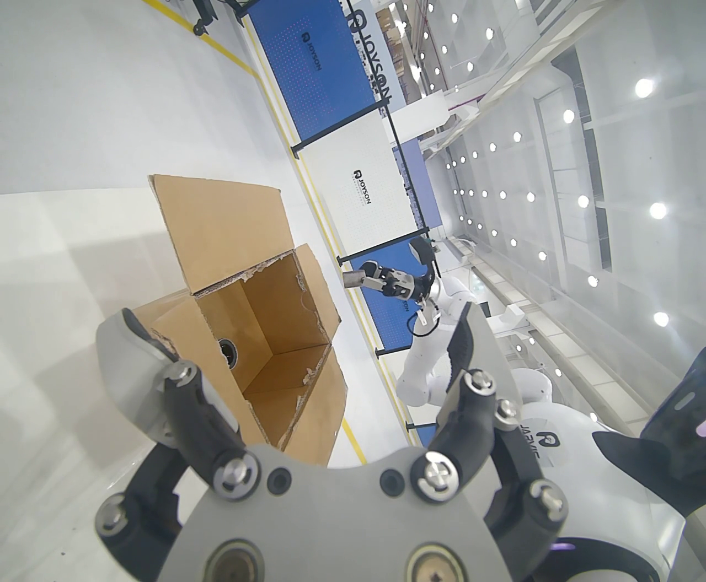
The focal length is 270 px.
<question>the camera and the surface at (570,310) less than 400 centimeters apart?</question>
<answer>Nope.</answer>
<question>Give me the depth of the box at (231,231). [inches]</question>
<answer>It's about 13 inches away.</answer>
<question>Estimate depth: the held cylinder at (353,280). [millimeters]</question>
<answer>Looks like 584 millimeters.</answer>
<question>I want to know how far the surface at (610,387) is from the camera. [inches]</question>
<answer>Maybe 181 inches.</answer>
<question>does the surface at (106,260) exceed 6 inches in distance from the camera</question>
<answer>Yep.</answer>
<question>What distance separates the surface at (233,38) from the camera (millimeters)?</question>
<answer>It's 2289 millimeters away.</answer>
